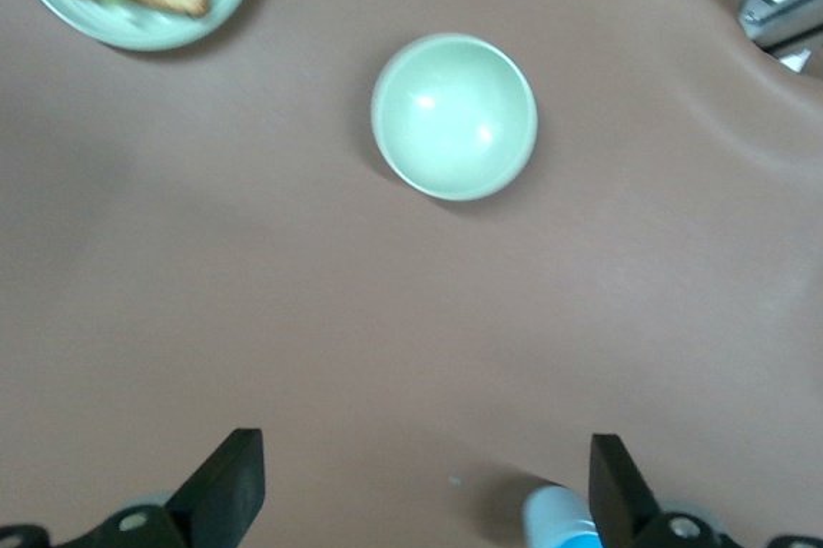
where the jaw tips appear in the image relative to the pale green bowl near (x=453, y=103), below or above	below
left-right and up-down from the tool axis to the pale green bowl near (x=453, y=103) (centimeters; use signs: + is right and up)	0.1, 16.8
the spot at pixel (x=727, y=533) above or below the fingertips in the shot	below
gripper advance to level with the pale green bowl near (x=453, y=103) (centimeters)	35.9
